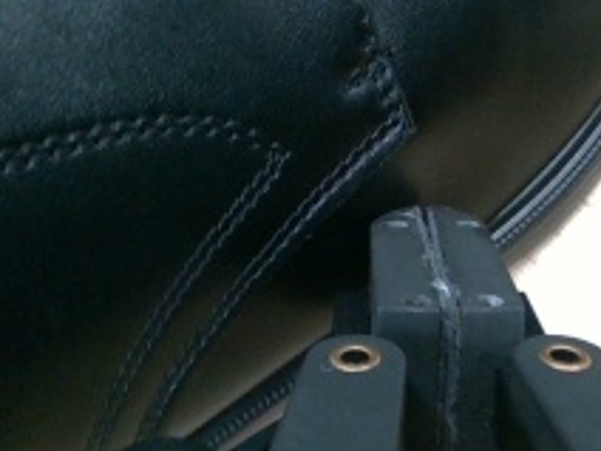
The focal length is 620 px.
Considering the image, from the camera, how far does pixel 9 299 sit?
0.075m

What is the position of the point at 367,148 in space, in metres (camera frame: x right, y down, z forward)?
(0.010, -0.011, 0.089)

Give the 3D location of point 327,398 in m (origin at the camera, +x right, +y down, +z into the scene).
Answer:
(0.003, 0.018, 0.065)

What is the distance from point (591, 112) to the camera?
0.113 metres

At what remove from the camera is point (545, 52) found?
0.097 m

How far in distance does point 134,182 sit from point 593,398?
0.058 m

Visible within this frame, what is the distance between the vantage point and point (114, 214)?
7.7cm

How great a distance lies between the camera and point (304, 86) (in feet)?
0.272

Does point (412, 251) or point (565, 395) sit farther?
point (412, 251)

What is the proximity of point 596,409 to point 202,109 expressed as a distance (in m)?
0.057

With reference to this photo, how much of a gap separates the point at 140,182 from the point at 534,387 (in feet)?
0.170

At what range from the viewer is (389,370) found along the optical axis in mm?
68

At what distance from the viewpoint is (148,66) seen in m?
0.075

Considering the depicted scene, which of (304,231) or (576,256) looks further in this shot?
(576,256)

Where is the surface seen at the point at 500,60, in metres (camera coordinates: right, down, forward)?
(0.031, -0.026, 0.093)

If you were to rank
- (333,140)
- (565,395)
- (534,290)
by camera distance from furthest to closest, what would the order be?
(534,290)
(333,140)
(565,395)

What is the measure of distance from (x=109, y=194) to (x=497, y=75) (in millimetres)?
59

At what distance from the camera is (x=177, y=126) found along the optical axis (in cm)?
7.7

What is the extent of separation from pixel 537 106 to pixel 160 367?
0.242 ft

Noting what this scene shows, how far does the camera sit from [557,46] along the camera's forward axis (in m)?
0.098

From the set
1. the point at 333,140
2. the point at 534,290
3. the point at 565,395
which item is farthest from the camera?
the point at 534,290

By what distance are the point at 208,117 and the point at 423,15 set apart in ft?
0.111

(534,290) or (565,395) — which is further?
(534,290)
